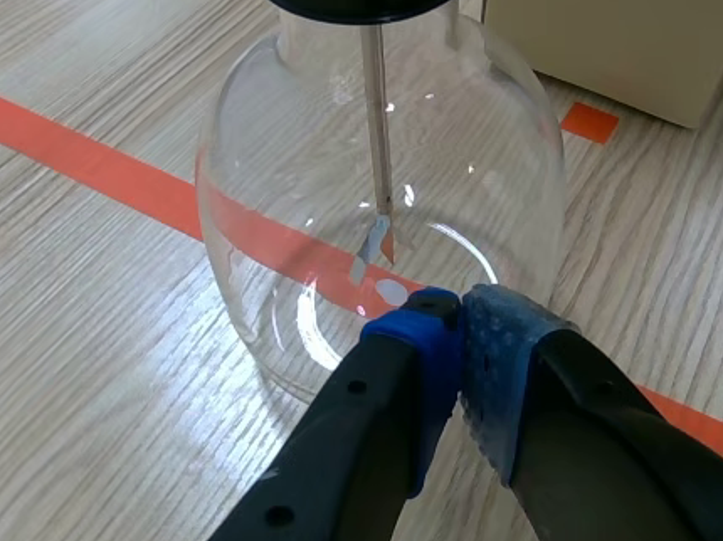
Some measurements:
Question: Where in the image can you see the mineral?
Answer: not visible

